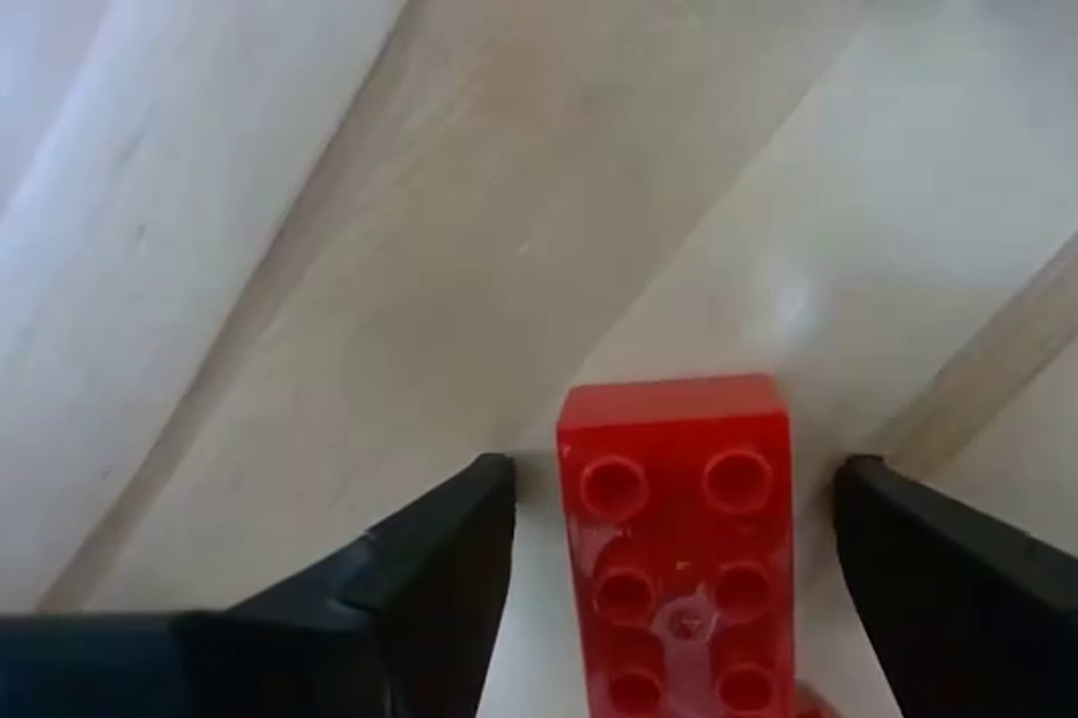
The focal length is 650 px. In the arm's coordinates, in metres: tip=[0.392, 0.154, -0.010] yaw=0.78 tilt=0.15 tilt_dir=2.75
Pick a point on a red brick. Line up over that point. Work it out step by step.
Red brick: at (677, 532)
Where the gripper would land: (677, 480)
Offset right in the image: about 0.000 m
Offset up in the image: about 0.001 m
Image right, in the arm's axes = (cos(yaw), sin(yaw)) = (cos(0.78), sin(0.78)) = (0.711, 0.703)
Image up, in the arm's axes = (-sin(yaw), cos(yaw)) = (-0.703, 0.711)
Move = offset right * image right + offset up * image up = 0.000 * (0.711, 0.703) + 0.001 * (-0.703, 0.711) = (-0.001, 0.001) m
New position = tip + move = (0.392, 0.154) + (-0.001, 0.001) = (0.391, 0.155) m
Distance to move = sqrt((-0.001)^2 + 0.001^2) = 0.001 m
Lined up before moving (within 0.02 m)? 0.001 < 0.02, so yes
